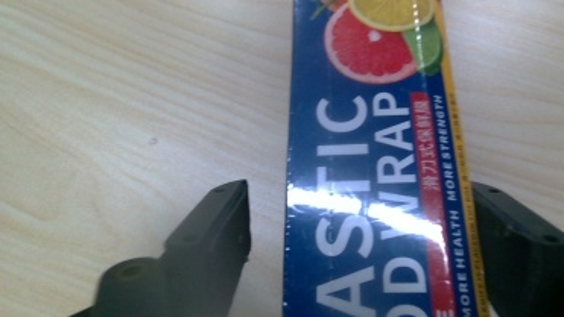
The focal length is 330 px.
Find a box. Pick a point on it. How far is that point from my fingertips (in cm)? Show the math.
Where the fingertips would meet: at (347, 201), depth: about 11.2 cm
Box: at (385, 305), depth: about 7.3 cm
Forward = object depth - fingertip depth = 7.3 - 11.2 = -3.9 cm
Right of the fingertips: about 0.5 cm
Down from the fingertips: about 2.1 cm
Distance = sqrt(forward^2 + right^2 + down^2) = sqrt((-3.9)^2 + 0.5^2 + 2.1^2) = 4.5 cm
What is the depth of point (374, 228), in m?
0.079
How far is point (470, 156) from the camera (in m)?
0.148
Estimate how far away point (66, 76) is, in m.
0.156
